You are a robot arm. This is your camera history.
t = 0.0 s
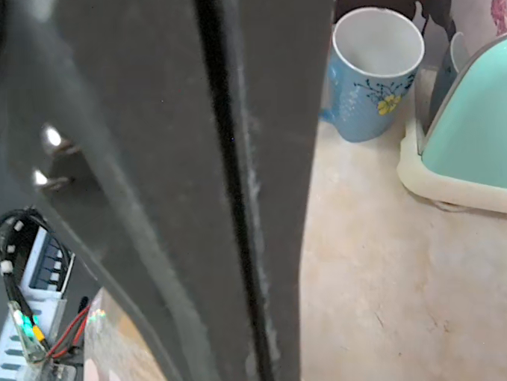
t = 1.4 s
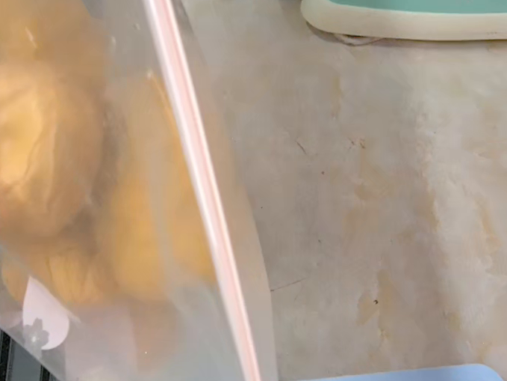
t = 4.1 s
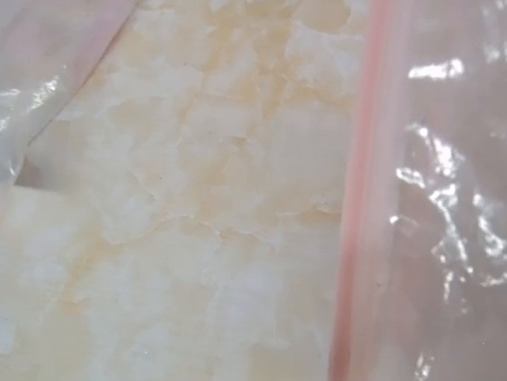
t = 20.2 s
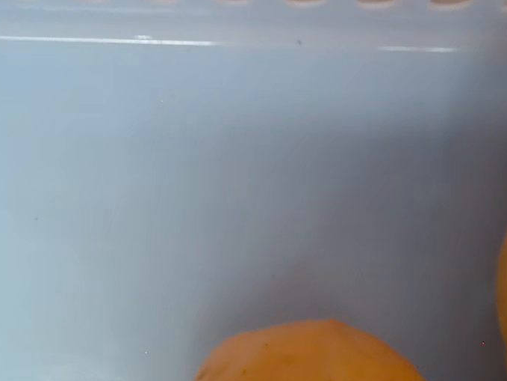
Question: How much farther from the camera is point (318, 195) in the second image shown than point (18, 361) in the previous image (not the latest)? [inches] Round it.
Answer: 8

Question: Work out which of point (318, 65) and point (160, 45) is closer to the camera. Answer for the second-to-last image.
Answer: point (318, 65)

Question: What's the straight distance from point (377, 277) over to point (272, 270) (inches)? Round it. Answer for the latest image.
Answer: 1

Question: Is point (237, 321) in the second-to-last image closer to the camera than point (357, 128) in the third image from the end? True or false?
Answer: true

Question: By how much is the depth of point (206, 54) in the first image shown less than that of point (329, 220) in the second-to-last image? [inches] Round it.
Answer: 5

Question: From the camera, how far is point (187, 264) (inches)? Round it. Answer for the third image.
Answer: 9

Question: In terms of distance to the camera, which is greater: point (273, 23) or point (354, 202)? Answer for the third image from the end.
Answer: point (273, 23)

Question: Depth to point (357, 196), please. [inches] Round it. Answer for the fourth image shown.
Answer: 5

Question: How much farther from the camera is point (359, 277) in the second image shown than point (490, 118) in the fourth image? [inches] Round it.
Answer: 11

